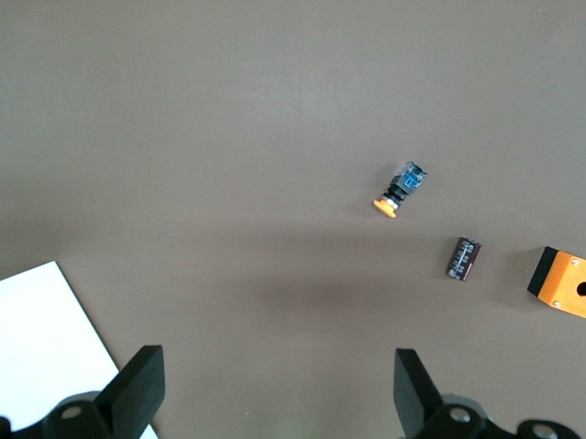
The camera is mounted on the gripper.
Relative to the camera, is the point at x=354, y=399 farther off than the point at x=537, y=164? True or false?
true
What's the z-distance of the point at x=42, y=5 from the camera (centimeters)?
57.2 cm
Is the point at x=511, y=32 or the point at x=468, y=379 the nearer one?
the point at x=511, y=32
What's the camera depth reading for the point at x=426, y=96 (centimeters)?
55.5 cm
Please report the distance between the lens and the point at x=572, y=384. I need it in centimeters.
61.6 cm
